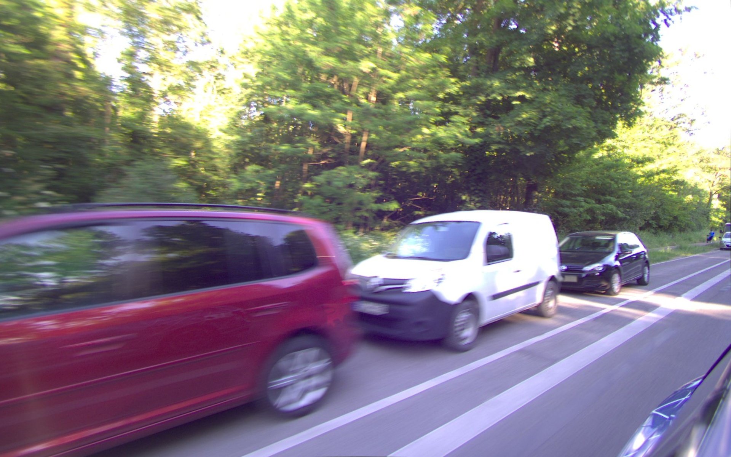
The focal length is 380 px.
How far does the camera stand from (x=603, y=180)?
25899mm

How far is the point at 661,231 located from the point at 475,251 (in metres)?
44.9

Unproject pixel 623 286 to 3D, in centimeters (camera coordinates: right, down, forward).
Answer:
(689, 156, 989)

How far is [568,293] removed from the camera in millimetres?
8709

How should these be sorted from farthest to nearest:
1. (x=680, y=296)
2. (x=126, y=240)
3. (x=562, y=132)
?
(x=562, y=132), (x=680, y=296), (x=126, y=240)

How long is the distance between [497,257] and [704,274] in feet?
39.5

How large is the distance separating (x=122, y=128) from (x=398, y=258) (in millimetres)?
10570

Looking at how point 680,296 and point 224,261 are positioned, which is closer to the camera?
point 224,261

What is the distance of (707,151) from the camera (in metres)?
64.7

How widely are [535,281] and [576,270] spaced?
498 centimetres

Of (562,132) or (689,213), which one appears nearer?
(562,132)

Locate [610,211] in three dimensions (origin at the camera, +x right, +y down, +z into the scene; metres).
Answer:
(19.77, -0.99, 29.84)

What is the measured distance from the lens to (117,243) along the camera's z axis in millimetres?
2372

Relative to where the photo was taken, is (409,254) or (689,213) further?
(689,213)

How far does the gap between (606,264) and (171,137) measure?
13358 mm

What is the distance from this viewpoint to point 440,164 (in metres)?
17.2

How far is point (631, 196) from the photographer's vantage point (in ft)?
95.0

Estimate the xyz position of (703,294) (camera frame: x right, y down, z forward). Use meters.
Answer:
(7.71, 1.52, 8.51)

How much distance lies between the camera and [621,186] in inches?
1159

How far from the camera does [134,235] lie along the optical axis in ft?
7.85

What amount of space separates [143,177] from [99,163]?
10.6 ft

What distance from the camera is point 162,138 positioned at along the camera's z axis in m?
15.2

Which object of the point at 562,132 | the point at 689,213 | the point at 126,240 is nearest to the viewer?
the point at 126,240
